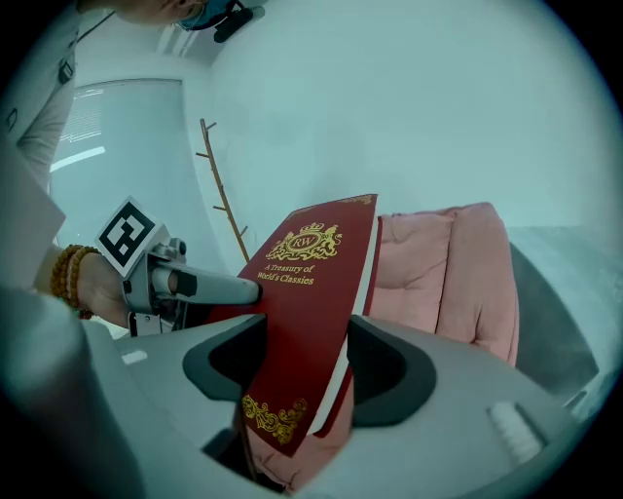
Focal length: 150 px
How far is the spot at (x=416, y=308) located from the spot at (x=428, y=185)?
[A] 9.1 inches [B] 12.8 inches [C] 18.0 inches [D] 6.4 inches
C
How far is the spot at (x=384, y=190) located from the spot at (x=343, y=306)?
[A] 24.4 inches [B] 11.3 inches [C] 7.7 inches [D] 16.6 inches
A
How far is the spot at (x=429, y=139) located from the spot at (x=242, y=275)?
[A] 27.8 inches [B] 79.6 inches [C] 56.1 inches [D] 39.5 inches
A
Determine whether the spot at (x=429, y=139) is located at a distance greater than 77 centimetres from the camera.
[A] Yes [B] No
B
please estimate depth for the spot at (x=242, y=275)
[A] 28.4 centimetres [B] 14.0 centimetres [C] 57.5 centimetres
B
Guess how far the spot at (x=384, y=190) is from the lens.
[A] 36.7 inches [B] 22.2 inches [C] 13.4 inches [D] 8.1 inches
B
